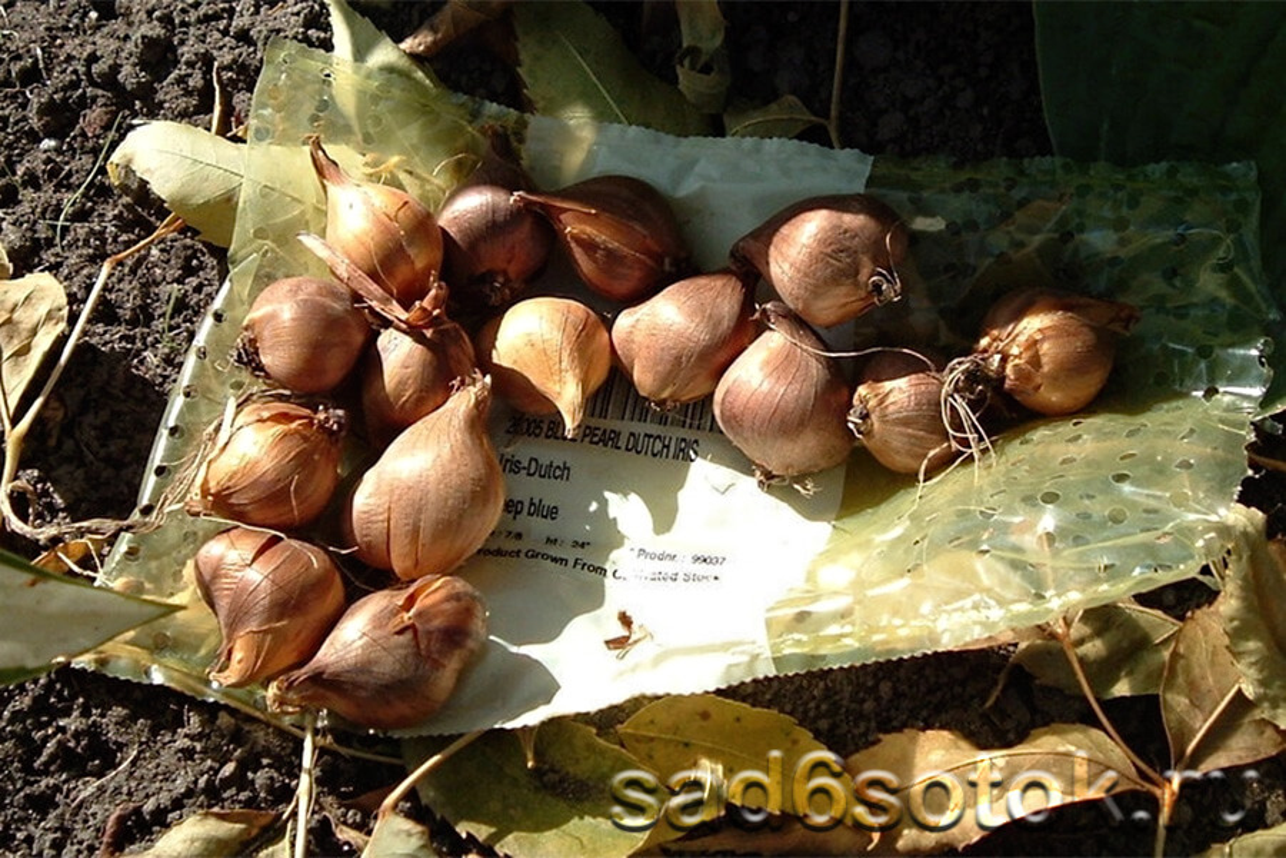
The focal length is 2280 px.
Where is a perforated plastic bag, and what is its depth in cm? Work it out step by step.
Location: (778, 541)
Edges: (160, 429), (1258, 395)
Size in the image = √((1258 − 160)² + (429 − 395)²) = 1099 px
True size ≈ 19.3 cm
Distance from the camera = focal length × true size ÷ size in the image = 2280 × 19.3 ÷ 1099 = 40.0 cm
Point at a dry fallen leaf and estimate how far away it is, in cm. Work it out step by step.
Location: (730, 748)
Edges: (619, 725), (842, 780)
Size in the image = √((842 − 619)² + (780 − 725)²) = 230 px
True size ≈ 4.0 cm
Distance from the camera = focal length × true size ÷ size in the image = 2280 × 4.0 ÷ 230 = 39.7 cm
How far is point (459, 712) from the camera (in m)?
0.396
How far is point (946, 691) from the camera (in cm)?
40.6
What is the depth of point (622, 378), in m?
0.424
